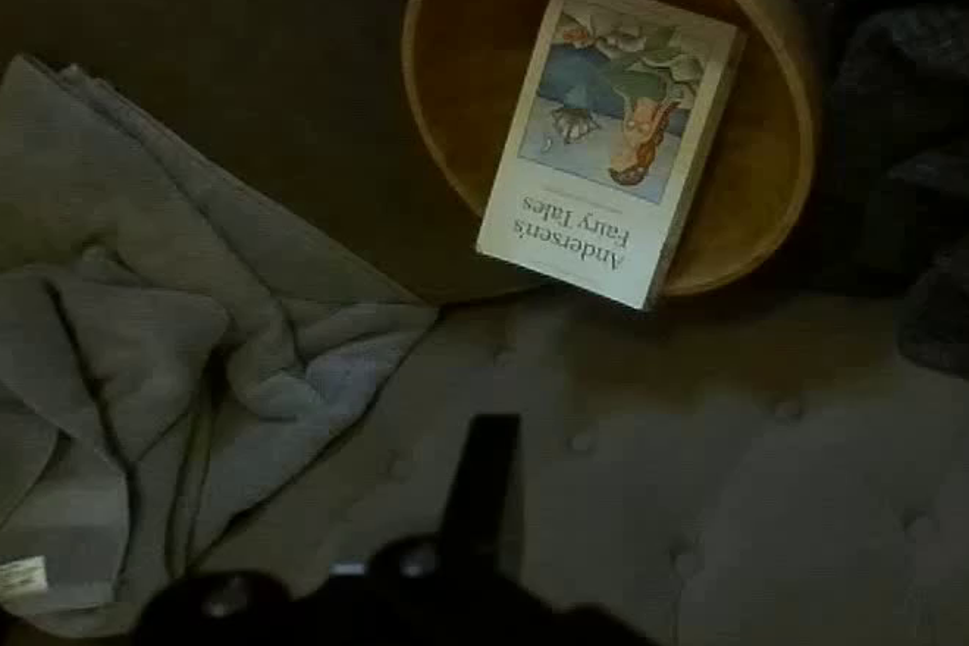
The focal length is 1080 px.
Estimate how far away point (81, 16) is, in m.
0.83
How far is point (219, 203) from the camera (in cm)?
89.9
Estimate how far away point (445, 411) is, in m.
0.91
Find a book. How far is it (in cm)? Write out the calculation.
Position in the image: (627, 85)
Endpoints: (560, 279), (653, 0)
Size in the image = √((653 − 560)² + (279 − 0)²) = 294 px
Actual size ≈ 19.0 cm
Depth = focal length × actual size / size in the image = 1080 × 19.0 / 294 = 69.8 cm
